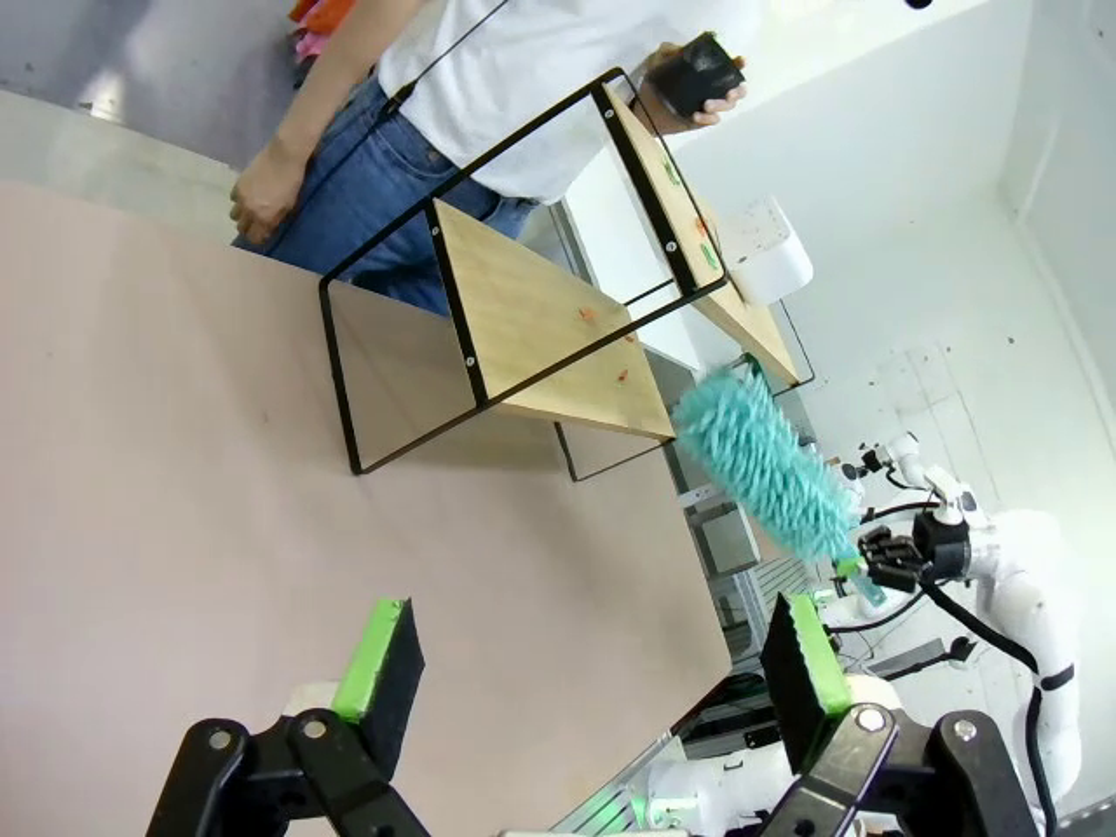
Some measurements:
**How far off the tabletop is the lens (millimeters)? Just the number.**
410

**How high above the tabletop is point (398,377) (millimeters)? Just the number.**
0

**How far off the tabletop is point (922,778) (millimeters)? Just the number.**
401

